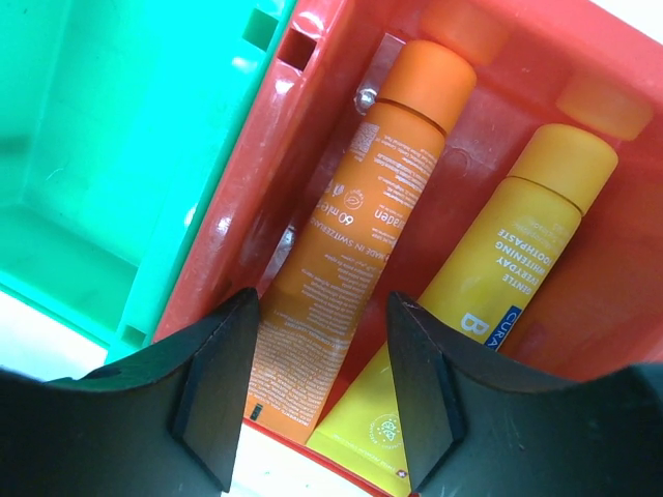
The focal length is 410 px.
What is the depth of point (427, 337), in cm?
9.5
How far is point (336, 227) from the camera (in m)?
0.132
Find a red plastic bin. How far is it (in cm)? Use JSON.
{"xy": [593, 321], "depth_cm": 13.1}
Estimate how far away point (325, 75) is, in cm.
9.8
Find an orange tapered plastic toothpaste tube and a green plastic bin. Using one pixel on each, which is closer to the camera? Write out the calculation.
Orange tapered plastic toothpaste tube: pixel (314, 302), depth ≈ 13.9 cm
Green plastic bin: pixel (127, 95), depth ≈ 17.3 cm
Compare the depths: 13.9 < 17.3
Answer: orange tapered plastic toothpaste tube
